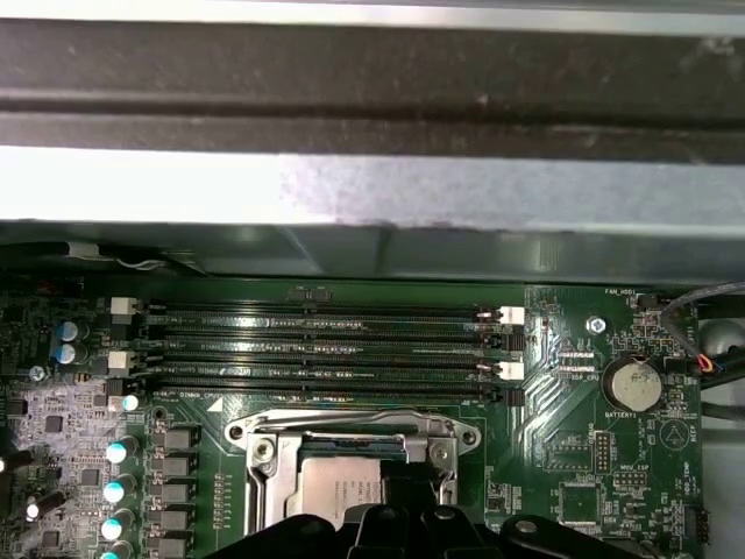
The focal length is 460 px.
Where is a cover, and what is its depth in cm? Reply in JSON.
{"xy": [349, 436], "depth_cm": 17.9}
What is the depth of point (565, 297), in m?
0.191
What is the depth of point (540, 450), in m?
0.186
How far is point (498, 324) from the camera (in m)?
0.180
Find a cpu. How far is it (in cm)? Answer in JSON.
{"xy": [331, 485], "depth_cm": 17.8}
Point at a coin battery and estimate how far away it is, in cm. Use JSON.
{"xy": [637, 382], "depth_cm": 18.2}
